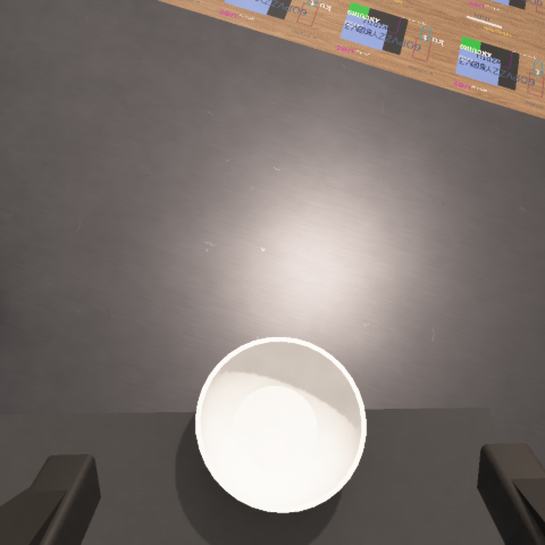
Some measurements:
Input: left or right of the gripper, the spot at pixel [250, 359]? Reply in plain English.
Output: To bring the tool in line with the spot at pixel [250, 359], nudge it left.
Input: Compute the distance along the gripper's forward axis from the finger tips to the bowl at [281, 425]. Reply in plain English.
Output: Looking down the gripper's axis, the fingertips are behind the bowl at [281, 425] by 25.8 cm.
Input: What is the forward (approach-axis) distance from the jaw tips to the spot at pixel [184, 119]? Reply in plain English.
Output: Looking down the gripper's axis, the fingertips are behind the spot at pixel [184, 119] by 42.8 cm.
Input: Would you need to slide right to line up with the spot at pixel [184, 119]? Answer yes or no.
Output: No
Input: If we only count the gripper's forward direction, how far is the spot at pixel [250, 359] from the fingertips? Reply in plain English.
Output: In the gripper's forward direction, the gap from the tips to the spot at pixel [250, 359] measures 27.0 cm.
